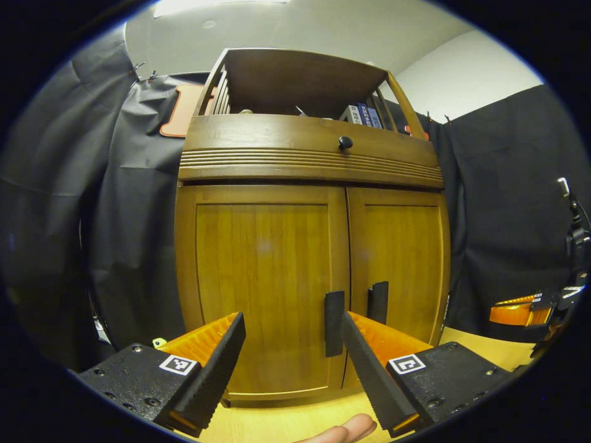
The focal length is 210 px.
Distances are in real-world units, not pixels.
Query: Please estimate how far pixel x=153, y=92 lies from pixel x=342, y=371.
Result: Straight line: 121.5 centimeters.
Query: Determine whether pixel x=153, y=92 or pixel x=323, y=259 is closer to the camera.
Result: It's pixel x=323, y=259.
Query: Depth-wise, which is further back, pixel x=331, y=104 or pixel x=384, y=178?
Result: I'd go with pixel x=331, y=104.
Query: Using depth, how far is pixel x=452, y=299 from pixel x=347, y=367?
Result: roughly 100.7 centimeters
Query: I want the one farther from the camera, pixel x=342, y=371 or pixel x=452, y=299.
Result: I think pixel x=452, y=299.
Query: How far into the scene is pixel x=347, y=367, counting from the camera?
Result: About 28.7 centimeters from the camera.
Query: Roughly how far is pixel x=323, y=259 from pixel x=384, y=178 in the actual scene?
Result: It comes to 19.0 centimeters.
